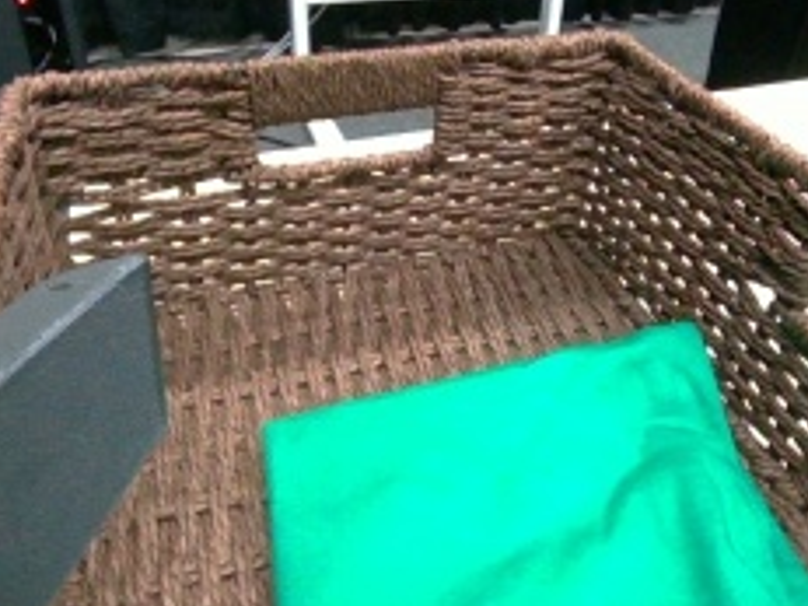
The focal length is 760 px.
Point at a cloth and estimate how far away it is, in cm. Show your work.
Position in the image: (536, 509)
Opposite edges: (267, 486), (753, 486)
Span in pixels = 753 - 267 = 486 px
True span ≈ 16.9 cm
Depth = focal length × true span / span in pixels = 760 × 16.9 / 486 = 26.4 cm
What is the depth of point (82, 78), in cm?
28.3
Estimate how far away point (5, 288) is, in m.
0.215
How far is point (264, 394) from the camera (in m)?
0.318
